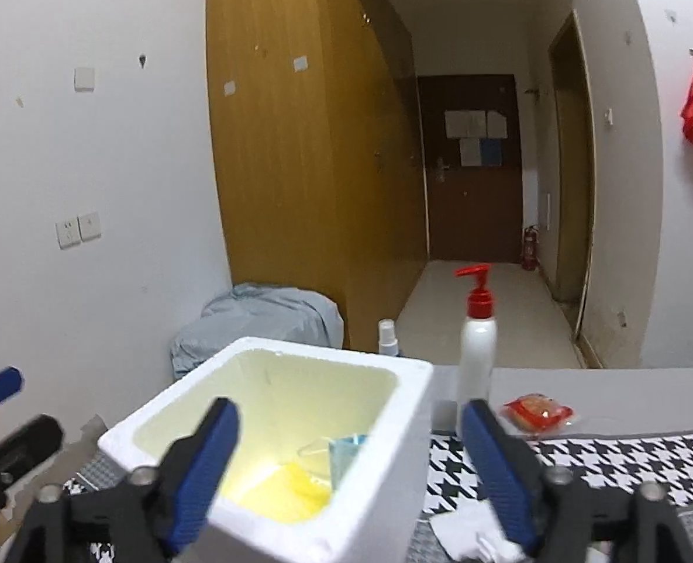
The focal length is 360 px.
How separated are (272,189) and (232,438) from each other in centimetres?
148.9

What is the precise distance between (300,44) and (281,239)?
2.848 feet

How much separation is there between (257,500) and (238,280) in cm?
152.8

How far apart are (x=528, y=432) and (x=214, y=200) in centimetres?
158.2

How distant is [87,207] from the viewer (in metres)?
0.945

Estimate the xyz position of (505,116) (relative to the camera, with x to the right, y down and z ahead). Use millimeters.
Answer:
(1625, -1732, 3169)

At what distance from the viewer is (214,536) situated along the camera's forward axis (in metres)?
0.136

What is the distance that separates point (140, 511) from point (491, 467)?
95 mm

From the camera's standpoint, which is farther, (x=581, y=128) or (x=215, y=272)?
(x=581, y=128)

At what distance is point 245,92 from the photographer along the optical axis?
138.6 centimetres

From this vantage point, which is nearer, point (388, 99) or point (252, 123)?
point (252, 123)

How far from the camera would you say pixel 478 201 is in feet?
11.671

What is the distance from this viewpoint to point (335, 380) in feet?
0.921

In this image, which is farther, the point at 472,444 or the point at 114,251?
the point at 114,251

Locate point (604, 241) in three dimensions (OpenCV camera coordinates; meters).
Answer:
(1.336, -0.233, 1.502)

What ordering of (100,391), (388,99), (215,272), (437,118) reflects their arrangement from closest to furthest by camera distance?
(100,391)
(215,272)
(388,99)
(437,118)

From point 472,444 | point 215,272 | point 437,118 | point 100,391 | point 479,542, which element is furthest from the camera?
point 437,118

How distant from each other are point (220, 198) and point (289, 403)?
148.8cm

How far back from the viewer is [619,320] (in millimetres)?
1294

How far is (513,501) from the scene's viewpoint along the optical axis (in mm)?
72

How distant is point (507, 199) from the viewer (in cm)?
343.5

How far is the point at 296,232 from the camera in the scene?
152.7 cm

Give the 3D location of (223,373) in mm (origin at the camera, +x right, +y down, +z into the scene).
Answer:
(-104, 77, 283)
